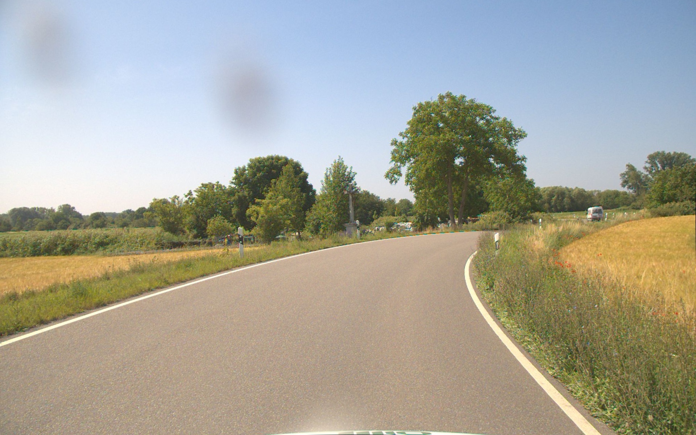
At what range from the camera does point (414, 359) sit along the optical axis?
6.18 m

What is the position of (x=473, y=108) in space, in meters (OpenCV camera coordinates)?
(10.49, -8.78, 51.03)

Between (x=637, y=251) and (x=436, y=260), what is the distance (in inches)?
442

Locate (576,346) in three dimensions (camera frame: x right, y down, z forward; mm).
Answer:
(2085, 1178, 5472)

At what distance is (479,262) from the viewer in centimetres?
1395

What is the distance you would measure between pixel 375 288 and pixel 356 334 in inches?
184

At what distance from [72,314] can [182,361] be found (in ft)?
10.6

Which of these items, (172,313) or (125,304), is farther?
(125,304)

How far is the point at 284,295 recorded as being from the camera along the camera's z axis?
10657 mm

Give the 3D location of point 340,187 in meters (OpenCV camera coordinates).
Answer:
(-0.91, -1.76, 41.31)

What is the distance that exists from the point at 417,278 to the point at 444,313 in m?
4.74

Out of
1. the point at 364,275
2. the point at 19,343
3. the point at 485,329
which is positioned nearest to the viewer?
the point at 19,343

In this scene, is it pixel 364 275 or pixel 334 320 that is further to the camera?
pixel 364 275

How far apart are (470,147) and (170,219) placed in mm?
40661

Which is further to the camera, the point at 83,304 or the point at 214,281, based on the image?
the point at 214,281

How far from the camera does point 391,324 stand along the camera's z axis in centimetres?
819

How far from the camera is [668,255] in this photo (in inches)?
898

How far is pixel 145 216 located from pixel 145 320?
69345 mm

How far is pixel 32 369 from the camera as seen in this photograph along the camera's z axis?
18.3ft

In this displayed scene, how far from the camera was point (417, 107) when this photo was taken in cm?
5117

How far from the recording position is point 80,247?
64.1 meters

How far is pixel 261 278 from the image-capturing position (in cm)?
1336

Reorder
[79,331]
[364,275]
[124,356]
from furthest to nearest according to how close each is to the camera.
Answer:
[364,275] → [79,331] → [124,356]
